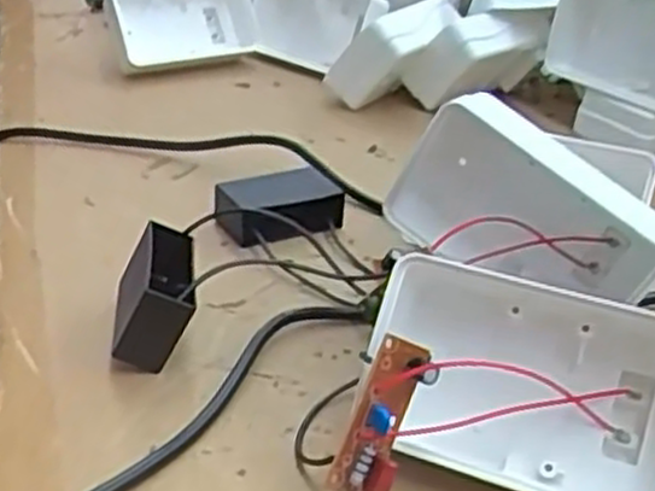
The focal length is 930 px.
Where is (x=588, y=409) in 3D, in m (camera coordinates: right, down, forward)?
(0.074, 0.047, 0.267)

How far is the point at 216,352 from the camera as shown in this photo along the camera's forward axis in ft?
1.04

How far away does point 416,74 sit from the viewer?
1.760 ft

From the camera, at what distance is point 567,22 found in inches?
20.34

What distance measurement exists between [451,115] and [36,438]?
16.9 centimetres

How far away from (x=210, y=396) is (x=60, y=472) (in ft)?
0.18

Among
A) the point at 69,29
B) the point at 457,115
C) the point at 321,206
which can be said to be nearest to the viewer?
the point at 457,115

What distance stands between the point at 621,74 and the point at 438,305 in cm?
27.6

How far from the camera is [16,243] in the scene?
375 millimetres

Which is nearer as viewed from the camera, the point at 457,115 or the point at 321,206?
the point at 457,115

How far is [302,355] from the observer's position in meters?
0.32

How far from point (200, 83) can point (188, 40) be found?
65mm

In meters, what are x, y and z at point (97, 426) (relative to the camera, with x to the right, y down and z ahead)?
(-0.069, 0.055, 0.278)

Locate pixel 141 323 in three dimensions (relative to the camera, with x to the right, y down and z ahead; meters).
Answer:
(-0.059, 0.025, 0.295)

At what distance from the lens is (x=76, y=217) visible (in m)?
0.41

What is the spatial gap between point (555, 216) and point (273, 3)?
0.37 meters

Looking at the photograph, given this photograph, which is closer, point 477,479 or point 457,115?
point 477,479

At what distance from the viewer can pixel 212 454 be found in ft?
0.89

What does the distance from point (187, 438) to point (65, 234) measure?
0.477ft

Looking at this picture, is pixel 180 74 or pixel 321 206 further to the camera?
pixel 180 74

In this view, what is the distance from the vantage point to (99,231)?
386mm

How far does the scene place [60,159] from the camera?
460mm

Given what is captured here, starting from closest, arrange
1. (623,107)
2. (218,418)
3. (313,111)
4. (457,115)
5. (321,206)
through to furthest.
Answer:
(218,418)
(457,115)
(321,206)
(623,107)
(313,111)
